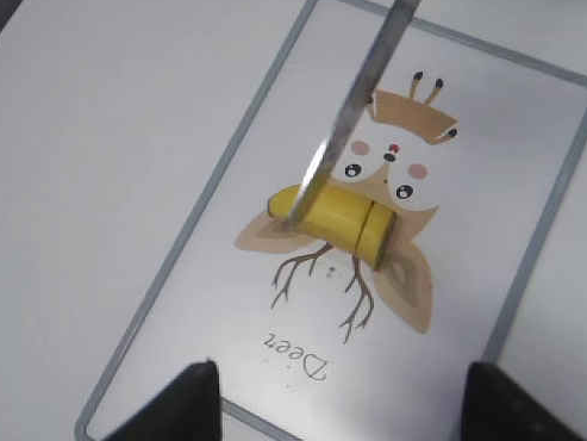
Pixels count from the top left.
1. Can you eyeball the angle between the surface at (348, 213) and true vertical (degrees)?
88
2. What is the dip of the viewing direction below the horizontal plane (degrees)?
70
